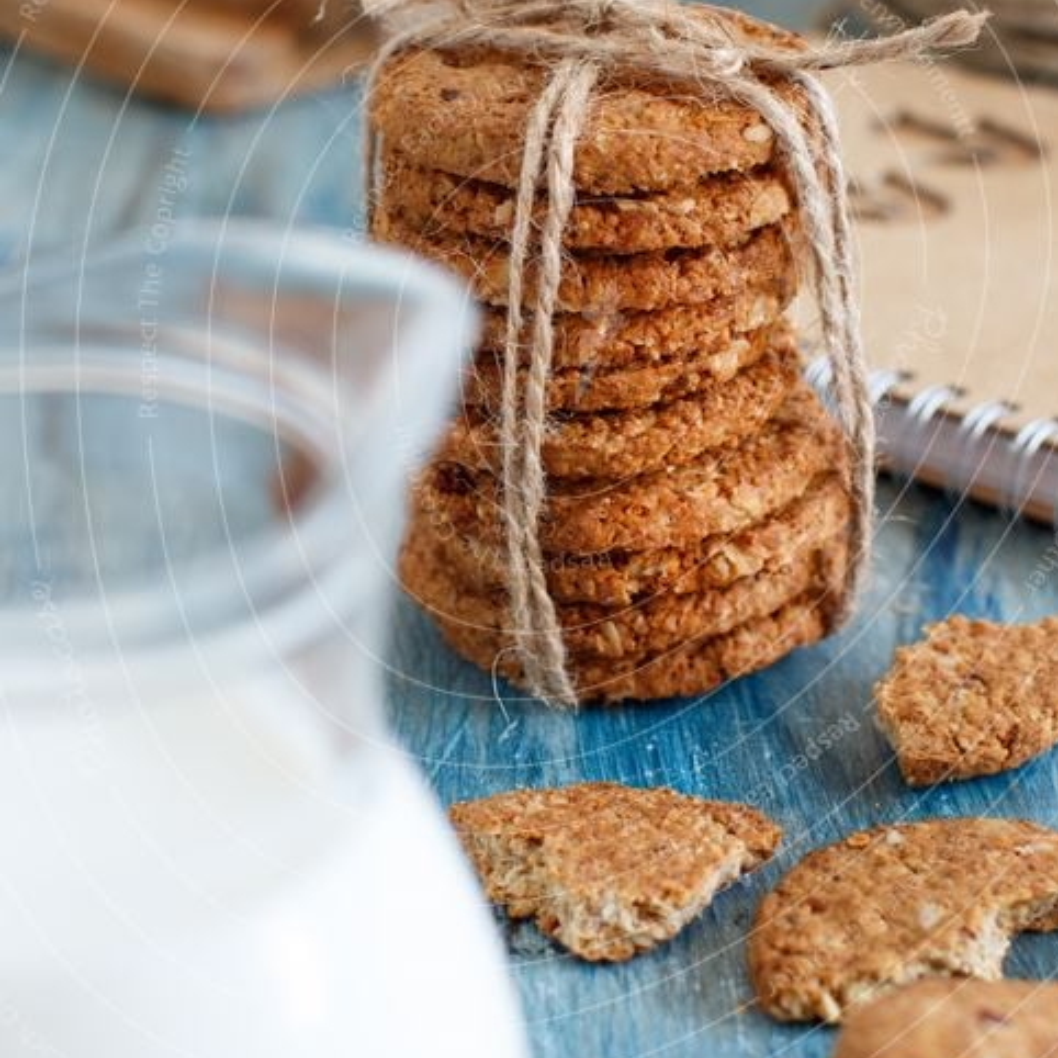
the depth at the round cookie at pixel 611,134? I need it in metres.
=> around 0.48 m
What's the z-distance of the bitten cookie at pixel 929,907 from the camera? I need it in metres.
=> around 0.46 m
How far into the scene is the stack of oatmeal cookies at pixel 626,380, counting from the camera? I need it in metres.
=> around 0.49 m
